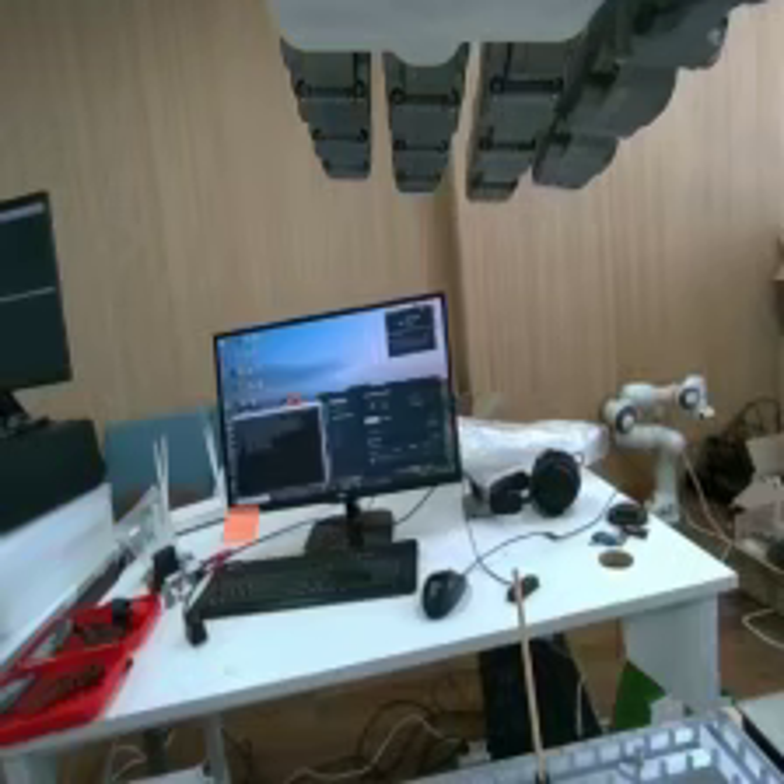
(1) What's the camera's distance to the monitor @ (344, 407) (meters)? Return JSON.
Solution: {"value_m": 1.088}
